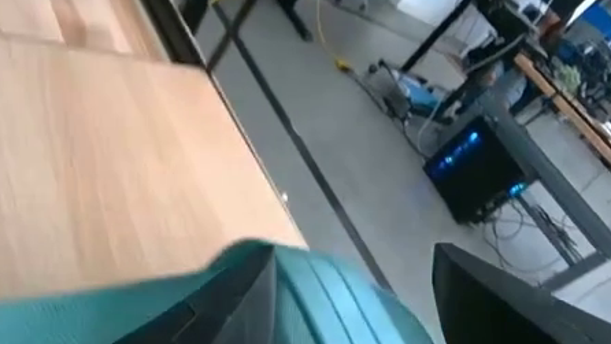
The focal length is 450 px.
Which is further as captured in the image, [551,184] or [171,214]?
[551,184]

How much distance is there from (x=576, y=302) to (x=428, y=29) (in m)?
3.833

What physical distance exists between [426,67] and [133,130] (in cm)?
412.4

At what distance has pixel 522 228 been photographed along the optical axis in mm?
3135

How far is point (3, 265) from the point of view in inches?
7.37

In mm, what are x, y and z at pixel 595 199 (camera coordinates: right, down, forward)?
(1878, 177, 2816)

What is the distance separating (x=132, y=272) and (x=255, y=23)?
9.470 feet

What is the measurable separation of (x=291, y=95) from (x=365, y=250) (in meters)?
1.019

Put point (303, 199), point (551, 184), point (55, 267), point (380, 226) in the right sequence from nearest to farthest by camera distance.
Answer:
point (55, 267) < point (303, 199) < point (380, 226) < point (551, 184)

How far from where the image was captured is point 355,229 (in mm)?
2080

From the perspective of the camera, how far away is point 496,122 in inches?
107.88

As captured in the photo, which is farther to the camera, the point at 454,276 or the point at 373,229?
the point at 373,229

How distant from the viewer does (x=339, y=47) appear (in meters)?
3.512

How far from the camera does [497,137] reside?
2.687 metres

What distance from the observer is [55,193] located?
0.730 ft

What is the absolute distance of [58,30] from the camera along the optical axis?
37.2 cm

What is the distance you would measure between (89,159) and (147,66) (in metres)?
0.111

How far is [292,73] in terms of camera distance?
2.763 m

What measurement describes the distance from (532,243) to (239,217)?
10.674 ft

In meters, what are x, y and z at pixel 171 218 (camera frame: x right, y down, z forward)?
(-0.076, 0.027, 0.256)

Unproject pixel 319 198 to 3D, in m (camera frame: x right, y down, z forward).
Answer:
(0.069, 0.122, 2.081)

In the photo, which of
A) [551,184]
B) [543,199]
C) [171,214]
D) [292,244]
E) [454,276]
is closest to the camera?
[454,276]

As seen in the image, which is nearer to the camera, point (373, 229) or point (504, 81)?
point (373, 229)
